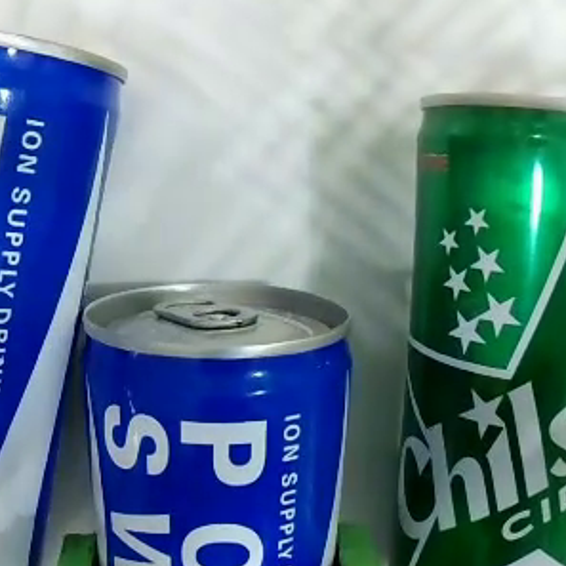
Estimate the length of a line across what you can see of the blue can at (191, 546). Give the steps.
Physical span ≈ 4.4 cm
Opposite edges: (100, 546), (334, 546)
Span in the image = 334 − 100 = 234 px
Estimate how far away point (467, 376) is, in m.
0.124
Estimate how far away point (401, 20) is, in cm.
13.9
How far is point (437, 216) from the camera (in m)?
0.122
